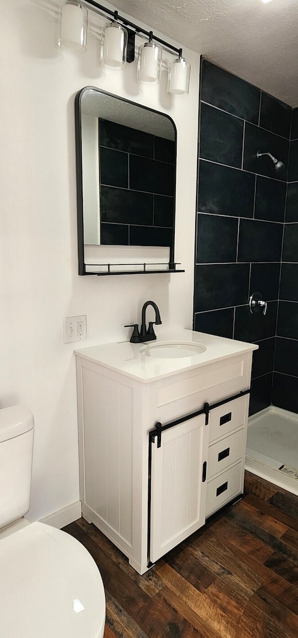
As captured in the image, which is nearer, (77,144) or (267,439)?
(77,144)

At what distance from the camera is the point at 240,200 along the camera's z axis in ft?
8.04

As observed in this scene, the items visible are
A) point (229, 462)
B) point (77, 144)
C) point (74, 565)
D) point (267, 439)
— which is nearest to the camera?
point (74, 565)

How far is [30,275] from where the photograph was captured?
155cm

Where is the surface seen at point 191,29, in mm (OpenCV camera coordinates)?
(204, -1380, 1815)

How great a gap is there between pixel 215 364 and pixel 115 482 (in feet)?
2.22

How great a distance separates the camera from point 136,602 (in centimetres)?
145

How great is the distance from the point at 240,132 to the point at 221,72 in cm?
35

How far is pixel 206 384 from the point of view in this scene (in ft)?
5.46

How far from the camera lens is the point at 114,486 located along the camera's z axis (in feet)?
5.38

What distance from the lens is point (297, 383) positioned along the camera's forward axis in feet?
9.67

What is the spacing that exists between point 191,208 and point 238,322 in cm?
88

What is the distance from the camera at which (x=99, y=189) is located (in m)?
1.70

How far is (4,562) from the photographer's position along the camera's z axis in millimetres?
1107

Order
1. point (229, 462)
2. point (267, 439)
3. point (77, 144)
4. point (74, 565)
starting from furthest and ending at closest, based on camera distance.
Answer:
1. point (267, 439)
2. point (229, 462)
3. point (77, 144)
4. point (74, 565)

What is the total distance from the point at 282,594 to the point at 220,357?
96 centimetres

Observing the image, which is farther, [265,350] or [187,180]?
[265,350]

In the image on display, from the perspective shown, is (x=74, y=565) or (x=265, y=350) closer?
(x=74, y=565)

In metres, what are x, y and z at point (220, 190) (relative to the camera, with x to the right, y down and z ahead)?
(0.43, -0.78, 2.30)

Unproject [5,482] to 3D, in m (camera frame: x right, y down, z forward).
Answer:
(-0.48, 0.55, 1.27)

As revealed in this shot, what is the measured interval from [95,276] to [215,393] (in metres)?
0.77

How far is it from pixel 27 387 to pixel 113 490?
587mm

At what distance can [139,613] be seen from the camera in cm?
140
